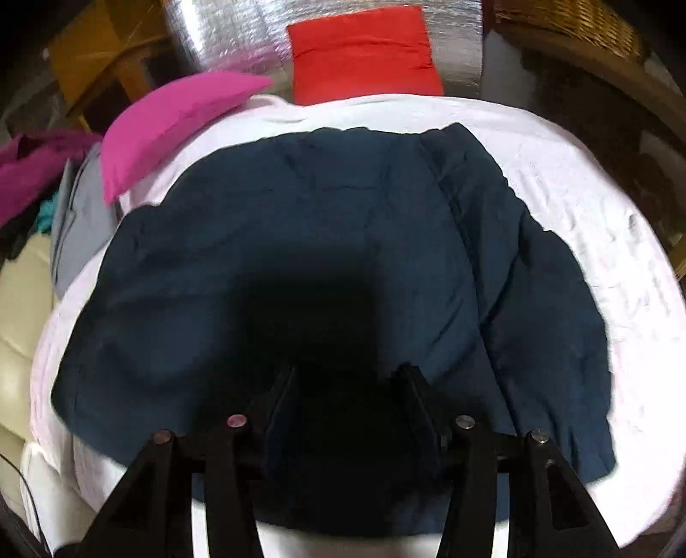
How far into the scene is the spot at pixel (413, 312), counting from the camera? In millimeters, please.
122mm
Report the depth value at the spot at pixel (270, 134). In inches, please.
16.7in
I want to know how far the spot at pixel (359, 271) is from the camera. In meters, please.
0.134m
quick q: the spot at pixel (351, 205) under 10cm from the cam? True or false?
false
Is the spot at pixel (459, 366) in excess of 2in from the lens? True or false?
true
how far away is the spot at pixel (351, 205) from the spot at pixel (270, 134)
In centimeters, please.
40.9cm
